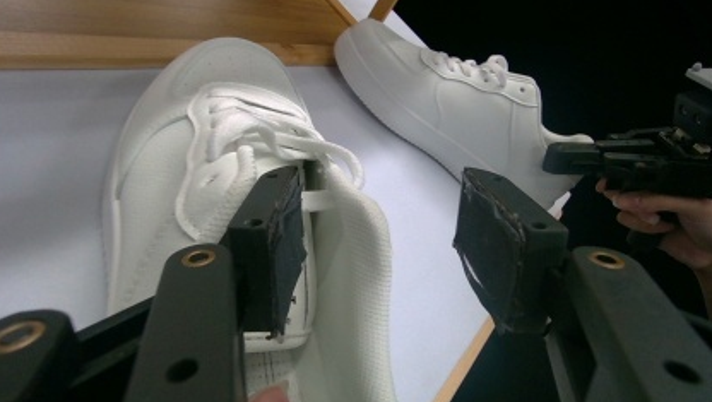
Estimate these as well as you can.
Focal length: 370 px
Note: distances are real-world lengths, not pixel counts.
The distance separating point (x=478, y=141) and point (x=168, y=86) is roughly 268 mm.
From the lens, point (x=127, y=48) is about 241 mm away.
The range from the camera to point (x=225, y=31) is 318 mm.
